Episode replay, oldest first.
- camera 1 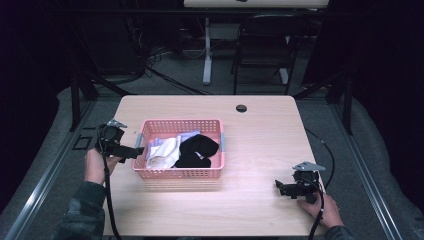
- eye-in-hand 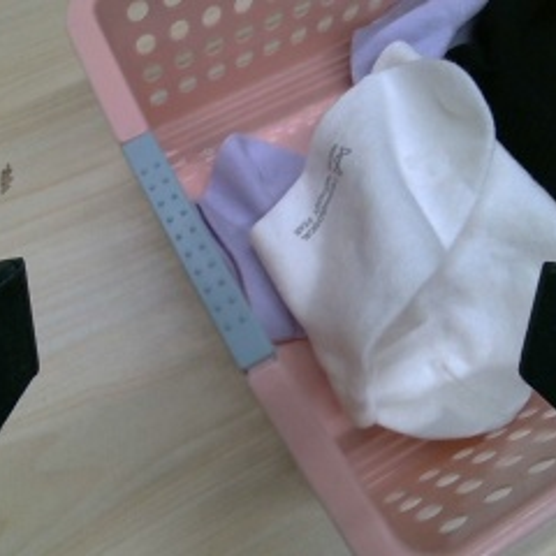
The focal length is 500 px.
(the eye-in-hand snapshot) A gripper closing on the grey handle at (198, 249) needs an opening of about 0.4 inches.
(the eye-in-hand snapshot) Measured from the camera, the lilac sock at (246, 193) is 8.9 inches away.
